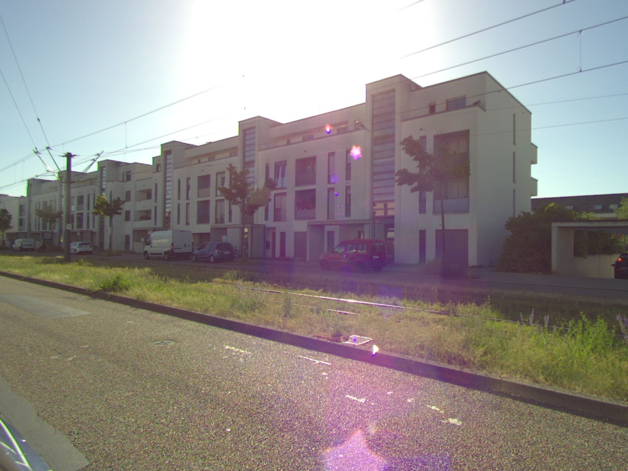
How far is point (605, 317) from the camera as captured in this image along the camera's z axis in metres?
7.99

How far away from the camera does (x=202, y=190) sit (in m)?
46.0

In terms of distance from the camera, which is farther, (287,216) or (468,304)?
(287,216)

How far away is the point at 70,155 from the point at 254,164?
15310mm

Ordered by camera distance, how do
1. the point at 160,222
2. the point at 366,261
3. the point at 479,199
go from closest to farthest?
1. the point at 366,261
2. the point at 479,199
3. the point at 160,222

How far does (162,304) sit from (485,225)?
2220 centimetres

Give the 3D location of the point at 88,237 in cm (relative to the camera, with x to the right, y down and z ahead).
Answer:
(-3188, 19, 6058)

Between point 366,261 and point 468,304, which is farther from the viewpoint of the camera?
point 366,261

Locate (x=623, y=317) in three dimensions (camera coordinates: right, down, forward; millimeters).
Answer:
(6080, 1573, 7774)

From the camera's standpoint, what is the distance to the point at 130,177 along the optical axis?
6084 cm

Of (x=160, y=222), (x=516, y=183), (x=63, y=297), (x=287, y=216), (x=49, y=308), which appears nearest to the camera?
(x=49, y=308)

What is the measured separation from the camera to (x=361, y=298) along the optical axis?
11.1 m

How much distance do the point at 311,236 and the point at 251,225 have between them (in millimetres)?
6929

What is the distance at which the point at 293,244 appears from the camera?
3595cm

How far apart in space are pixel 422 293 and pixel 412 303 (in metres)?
2.08

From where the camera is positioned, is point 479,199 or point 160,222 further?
point 160,222

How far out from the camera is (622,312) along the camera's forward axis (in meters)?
8.40

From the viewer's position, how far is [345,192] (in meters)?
32.2

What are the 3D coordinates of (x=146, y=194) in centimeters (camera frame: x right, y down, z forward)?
(-2426, -587, 6138)

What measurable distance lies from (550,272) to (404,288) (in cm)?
1202

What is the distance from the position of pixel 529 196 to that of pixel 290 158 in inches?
809

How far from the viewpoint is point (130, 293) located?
32.9 ft

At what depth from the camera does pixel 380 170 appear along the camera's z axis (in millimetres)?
31600
